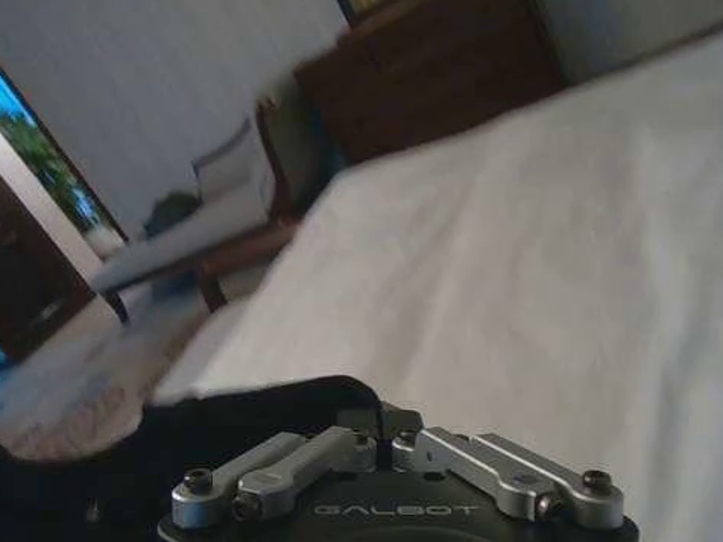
Need the closer of pixel 142,190 and pixel 456,126 to the camera.
pixel 456,126
How much more depth does pixel 467,261 have than pixel 494,377, in centimetres? Round it. Write numbers in words.
twenty-five centimetres
Compare pixel 228,56 with pixel 55,271: which one is closer to the camera?
pixel 228,56
I want to know how far pixel 5,390 is from the camera. Measure in centimetres. Round it. Write numbers in words.
four hundred five centimetres
Length of the straight line joining pixel 142,190 and pixel 55,271, in centimetres? Round it. Write numbers in words.
one hundred thirty-one centimetres
How long would a straight line from pixel 467,261 to pixel 494,377 be, in centimetres? Round it. Write numbers in words.
twenty-eight centimetres
